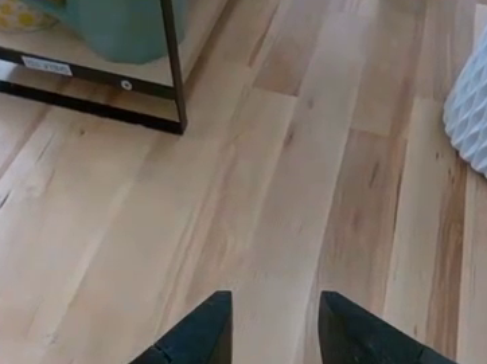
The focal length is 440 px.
### If the end effector travels 0.5m straight along where it's pointed, does it stop short of the yellow-dotted mug @ x=11, y=16?
nope

### How much should the hand move in the plane perpendicular to the gripper's axis to point right at the yellow-dotted mug @ x=11, y=16? Tell me briefly.
Just 0.17m left and 0.10m up.

### What two moves in the plane perpendicular to the gripper's axis would put the TCP in line with the handle @ x=55, y=12? Answer in a sentence.
Correction is 0.13m left and 0.09m up.

### Tell me how much farther the gripper must advance to line up with the handle @ x=55, y=12. Answer in a sentence.
I'd say 0.21m.

